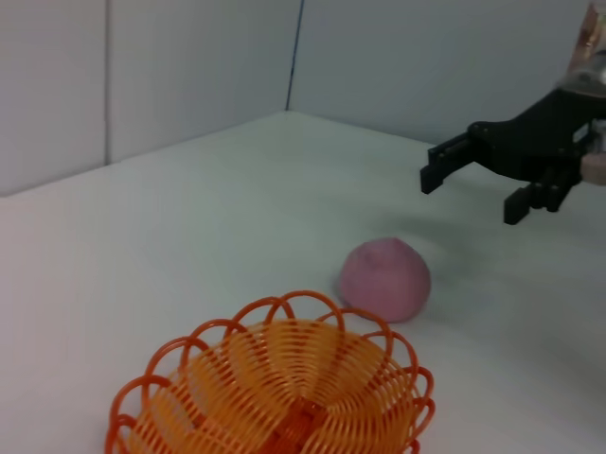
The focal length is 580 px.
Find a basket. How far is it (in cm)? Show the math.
Position in the image: (291, 385)
Opposite edges: (145, 372), (429, 372)
Size in pixels = 429 - 145 = 284 px
Actual size ≈ 13.8 cm
Distance = focal length · actual size / size in pixels = 580 · 13.8 / 284 = 28.2 cm
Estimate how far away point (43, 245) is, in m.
0.427
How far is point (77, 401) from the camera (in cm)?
29.3
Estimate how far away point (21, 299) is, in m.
0.364
